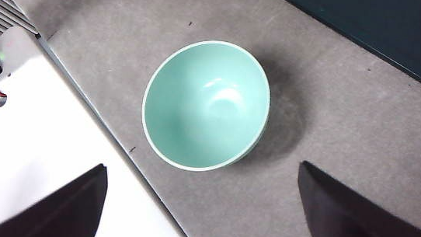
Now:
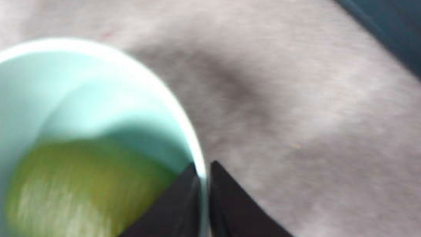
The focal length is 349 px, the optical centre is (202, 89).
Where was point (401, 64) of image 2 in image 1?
[343, 37]
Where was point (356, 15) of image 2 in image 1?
[322, 20]
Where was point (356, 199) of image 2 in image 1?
[333, 93]
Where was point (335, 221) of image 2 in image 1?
[325, 105]
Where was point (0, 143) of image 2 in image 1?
[175, 79]
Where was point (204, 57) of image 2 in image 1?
[258, 48]
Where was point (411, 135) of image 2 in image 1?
[352, 63]
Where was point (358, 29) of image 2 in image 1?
[324, 27]
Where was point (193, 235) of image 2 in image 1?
on the gripper
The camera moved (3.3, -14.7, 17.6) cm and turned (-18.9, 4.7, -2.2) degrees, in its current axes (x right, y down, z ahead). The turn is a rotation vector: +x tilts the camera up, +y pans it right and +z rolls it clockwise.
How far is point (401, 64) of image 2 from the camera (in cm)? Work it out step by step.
Same point in image 1: (343, 37)
Lens distortion: small
With the camera's turn undone = (343, 37) rotated by (18.9, -4.7, 2.2) degrees = (328, -82)
Parallax in y = -82 - 64 = -146 px
Pixels from centre = -82 - 89 = -171 px
Depth = (focal length · move down - pixels from centre · move ahead) / parallax = (349 · (-14.7) - (-171) · 17.6) / (-146) = (-5130.3 - (-3009.6)) / (-146) = -2120.7 / (-146) = 14.5 cm
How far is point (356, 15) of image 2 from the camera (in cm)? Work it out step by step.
Same point in image 1: (322, 20)
Lens distortion: small
With the camera's turn undone = (322, 20) rotated by (18.9, -4.7, 2.2) degrees = (309, -104)
Parallax in y = -104 - 15 = -119 px
Pixels from centre = -104 - 89 = -193 px
Depth = (focal length · move down - pixels from centre · move ahead) / parallax = (349 · (-14.7) - (-193) · 17.6) / (-119) = (-5130.3 - (-3396.8)) / (-119) = -1733.5 / (-119) = 14.6 cm
